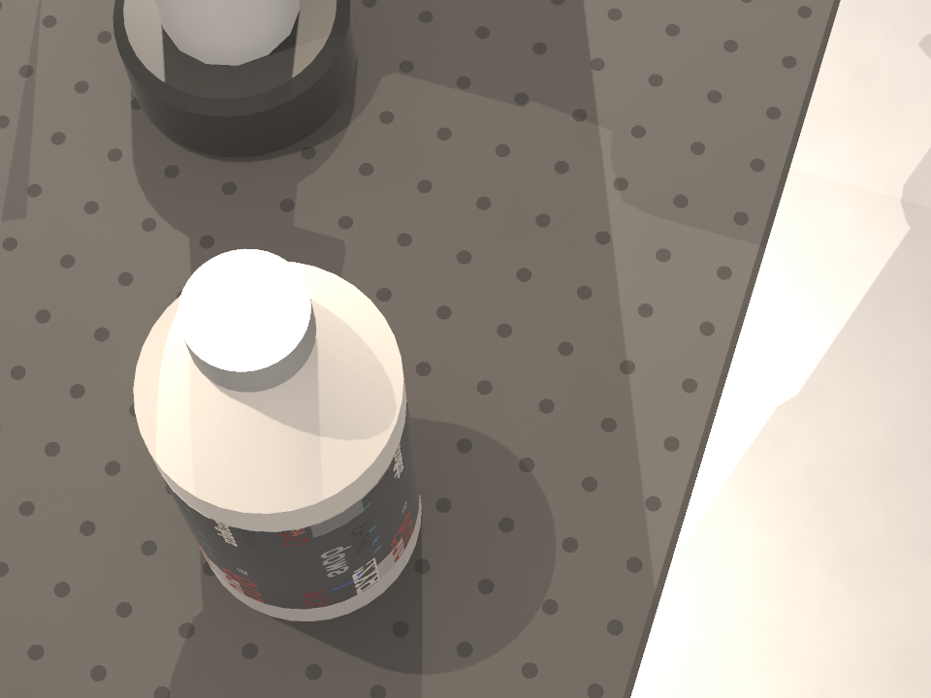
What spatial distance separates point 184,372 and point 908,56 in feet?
3.649

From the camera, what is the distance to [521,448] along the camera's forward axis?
0.587 meters

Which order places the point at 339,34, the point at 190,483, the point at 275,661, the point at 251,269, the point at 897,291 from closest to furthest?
the point at 251,269, the point at 190,483, the point at 275,661, the point at 339,34, the point at 897,291

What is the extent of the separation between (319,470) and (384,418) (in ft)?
0.069

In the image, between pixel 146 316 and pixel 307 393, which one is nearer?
pixel 307 393

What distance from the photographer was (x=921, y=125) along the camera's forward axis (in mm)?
1447

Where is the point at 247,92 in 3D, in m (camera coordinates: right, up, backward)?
(-0.066, 0.078, -0.594)

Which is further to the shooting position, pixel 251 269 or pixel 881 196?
pixel 881 196

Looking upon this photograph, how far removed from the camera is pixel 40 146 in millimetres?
628

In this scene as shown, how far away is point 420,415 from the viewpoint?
591mm

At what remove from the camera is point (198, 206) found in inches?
24.36

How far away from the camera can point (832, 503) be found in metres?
1.340

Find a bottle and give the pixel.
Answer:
[283,433]

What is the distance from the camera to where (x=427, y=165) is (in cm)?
62.3

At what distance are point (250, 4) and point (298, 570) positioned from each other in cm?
17.0

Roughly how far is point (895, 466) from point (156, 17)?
863 millimetres

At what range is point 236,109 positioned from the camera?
595 mm

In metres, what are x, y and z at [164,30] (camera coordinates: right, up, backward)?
(-0.093, 0.099, -0.603)
